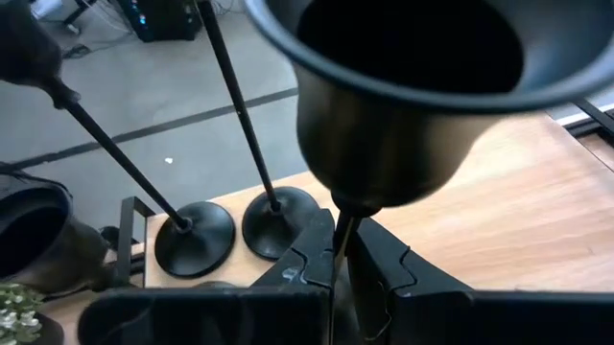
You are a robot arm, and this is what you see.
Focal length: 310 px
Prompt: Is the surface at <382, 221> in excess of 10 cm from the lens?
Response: Yes.

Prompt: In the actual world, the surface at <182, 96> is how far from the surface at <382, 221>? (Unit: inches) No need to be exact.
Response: 81 in.

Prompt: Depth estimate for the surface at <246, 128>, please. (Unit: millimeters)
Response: 172 mm.

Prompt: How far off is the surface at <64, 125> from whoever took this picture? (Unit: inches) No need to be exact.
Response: 77 in.

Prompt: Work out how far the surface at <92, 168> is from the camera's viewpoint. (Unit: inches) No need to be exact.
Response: 68 in.

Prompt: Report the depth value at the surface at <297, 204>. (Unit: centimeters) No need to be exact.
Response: 26 cm.

